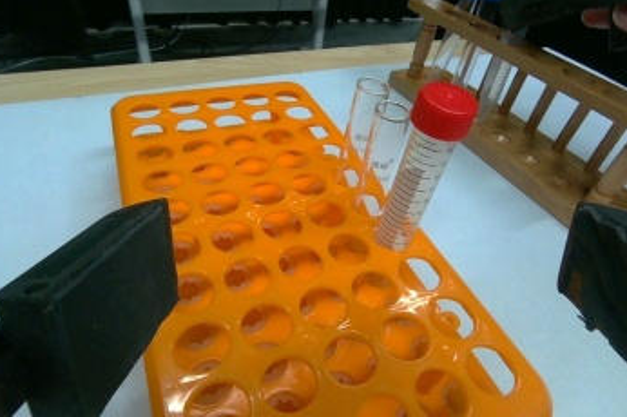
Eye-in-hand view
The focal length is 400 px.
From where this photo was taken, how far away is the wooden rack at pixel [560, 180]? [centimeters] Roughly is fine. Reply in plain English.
In camera coordinates, the wooden rack at pixel [560, 180] has a depth of 29 cm.
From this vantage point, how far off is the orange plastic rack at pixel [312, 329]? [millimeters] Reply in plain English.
Measured from the camera, the orange plastic rack at pixel [312, 329] is 142 mm away.
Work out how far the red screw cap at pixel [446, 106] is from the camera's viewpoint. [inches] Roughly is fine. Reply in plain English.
The range from the camera to the red screw cap at pixel [446, 106] is 5 in.
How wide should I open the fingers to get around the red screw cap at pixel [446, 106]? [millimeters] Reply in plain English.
The red screw cap at pixel [446, 106] has a width of 20 mm.
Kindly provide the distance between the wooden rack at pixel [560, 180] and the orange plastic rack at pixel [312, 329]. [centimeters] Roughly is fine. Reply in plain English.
Taking depth into account, the wooden rack at pixel [560, 180] and the orange plastic rack at pixel [312, 329] are 24 cm apart.
